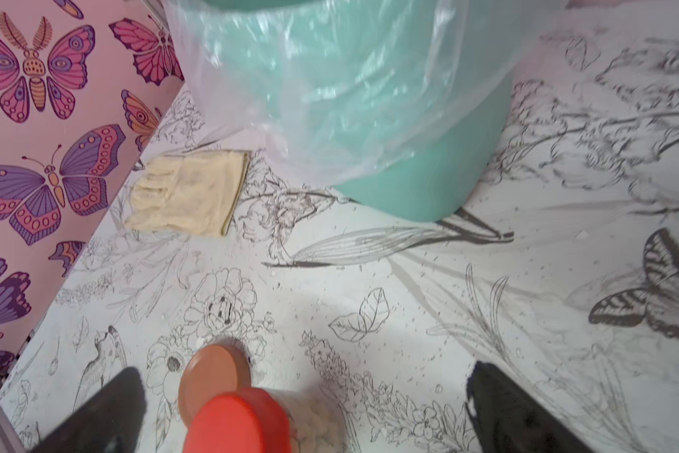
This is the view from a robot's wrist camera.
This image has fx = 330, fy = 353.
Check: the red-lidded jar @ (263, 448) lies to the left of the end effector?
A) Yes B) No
A) Yes

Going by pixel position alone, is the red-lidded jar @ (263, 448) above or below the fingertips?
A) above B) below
B) below

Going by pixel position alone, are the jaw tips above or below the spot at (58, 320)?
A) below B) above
A) below

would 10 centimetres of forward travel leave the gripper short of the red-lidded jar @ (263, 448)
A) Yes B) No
B) No

